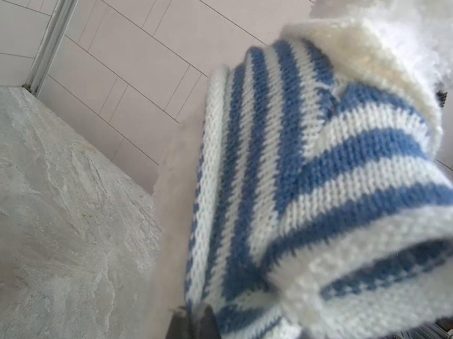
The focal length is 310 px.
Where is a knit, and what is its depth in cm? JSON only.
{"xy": [296, 227], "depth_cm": 8.8}
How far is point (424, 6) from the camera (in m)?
0.128
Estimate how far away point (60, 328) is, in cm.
40.2
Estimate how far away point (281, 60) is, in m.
0.116
